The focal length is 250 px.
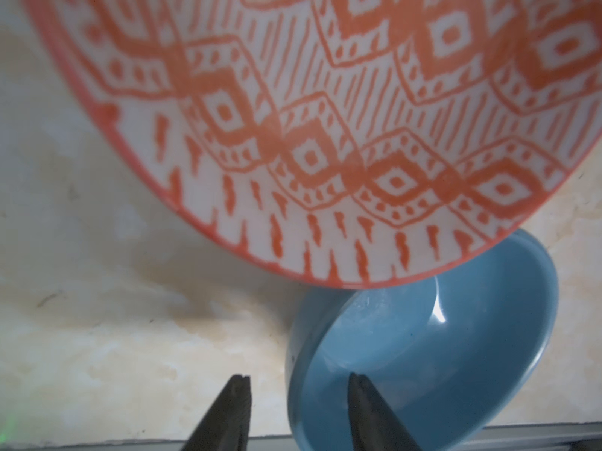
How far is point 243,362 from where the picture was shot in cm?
12.0

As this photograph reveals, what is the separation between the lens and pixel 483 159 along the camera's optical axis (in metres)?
0.078

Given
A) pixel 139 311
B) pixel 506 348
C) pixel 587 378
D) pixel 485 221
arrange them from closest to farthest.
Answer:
1. pixel 485 221
2. pixel 139 311
3. pixel 506 348
4. pixel 587 378

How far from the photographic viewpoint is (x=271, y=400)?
133mm

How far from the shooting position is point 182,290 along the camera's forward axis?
0.329 ft

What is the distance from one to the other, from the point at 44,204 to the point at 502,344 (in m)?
0.191

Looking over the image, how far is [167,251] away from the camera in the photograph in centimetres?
9.4

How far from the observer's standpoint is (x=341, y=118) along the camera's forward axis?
0.089 meters

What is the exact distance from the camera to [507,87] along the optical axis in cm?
7.9

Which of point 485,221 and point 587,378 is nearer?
point 485,221

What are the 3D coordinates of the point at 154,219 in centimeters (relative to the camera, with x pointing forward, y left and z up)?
(8.9, 5.3, 0.2)

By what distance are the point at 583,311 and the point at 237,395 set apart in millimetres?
259

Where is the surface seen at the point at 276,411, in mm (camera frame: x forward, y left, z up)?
(137, 14, -98)

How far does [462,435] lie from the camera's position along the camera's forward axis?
0.123 meters

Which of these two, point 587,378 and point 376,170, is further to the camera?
point 587,378

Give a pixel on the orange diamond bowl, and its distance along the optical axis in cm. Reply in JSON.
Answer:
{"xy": [351, 136], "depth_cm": 8.9}

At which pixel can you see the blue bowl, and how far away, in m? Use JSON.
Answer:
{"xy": [430, 351], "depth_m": 0.136}

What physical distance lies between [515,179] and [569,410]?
12.89 inches

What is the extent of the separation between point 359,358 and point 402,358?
2.5 centimetres
